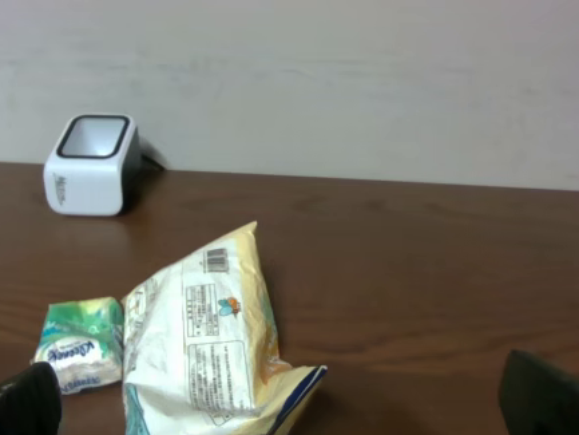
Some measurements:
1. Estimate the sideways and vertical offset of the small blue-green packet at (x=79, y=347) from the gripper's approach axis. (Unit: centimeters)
Left 12.3 centimeters and down 10.7 centimeters.
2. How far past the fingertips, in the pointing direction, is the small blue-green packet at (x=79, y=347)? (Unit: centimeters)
15.0 centimeters.
